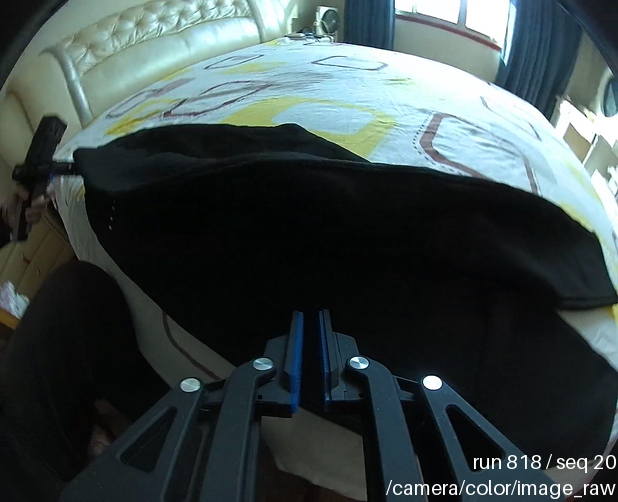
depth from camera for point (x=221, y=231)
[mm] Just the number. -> 152
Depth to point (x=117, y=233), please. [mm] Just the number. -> 161
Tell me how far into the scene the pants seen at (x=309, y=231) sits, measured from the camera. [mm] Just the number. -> 143
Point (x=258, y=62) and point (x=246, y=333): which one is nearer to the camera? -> point (x=246, y=333)
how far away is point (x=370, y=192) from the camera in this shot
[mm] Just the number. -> 131
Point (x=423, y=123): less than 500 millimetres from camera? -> Yes.
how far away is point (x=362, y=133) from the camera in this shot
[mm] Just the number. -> 255
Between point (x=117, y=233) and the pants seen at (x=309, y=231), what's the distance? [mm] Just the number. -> 178
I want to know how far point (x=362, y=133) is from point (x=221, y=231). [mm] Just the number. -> 210
